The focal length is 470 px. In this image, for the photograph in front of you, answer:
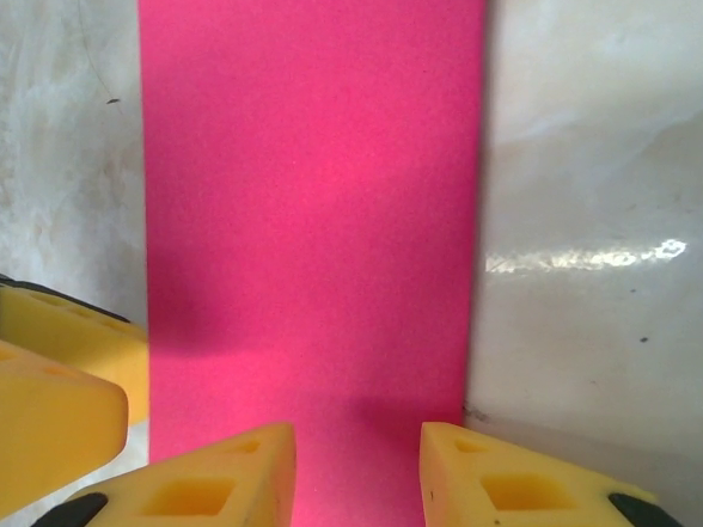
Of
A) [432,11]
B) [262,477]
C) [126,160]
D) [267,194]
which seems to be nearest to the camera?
[262,477]

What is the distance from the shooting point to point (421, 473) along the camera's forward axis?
0.090m

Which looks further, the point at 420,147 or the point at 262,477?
the point at 420,147

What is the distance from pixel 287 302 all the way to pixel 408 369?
0.033 meters

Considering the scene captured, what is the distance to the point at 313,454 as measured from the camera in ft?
0.355

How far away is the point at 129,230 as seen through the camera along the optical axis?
18.4 centimetres

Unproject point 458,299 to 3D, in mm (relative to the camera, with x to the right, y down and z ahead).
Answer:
(21, 7, 90)

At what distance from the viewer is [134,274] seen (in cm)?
18.2

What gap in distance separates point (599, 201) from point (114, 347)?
0.128m

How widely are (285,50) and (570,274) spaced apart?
0.256ft

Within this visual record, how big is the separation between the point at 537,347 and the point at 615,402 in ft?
0.049

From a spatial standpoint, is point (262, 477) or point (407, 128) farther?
point (407, 128)

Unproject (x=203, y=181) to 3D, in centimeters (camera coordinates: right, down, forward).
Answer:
(-3.8, -2.1, 12.3)

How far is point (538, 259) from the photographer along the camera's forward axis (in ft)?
0.273

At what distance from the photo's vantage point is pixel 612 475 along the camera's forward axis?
0.251 feet

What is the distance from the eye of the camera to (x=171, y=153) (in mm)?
133

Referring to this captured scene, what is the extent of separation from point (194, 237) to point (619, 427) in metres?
0.104

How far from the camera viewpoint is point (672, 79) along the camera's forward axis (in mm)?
70

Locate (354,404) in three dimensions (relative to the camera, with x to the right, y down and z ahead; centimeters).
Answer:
(0.1, 3.0, 10.1)

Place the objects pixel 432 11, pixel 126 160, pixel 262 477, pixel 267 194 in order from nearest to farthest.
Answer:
1. pixel 262 477
2. pixel 432 11
3. pixel 267 194
4. pixel 126 160

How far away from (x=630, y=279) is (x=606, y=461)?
0.031 m

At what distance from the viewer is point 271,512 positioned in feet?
0.237
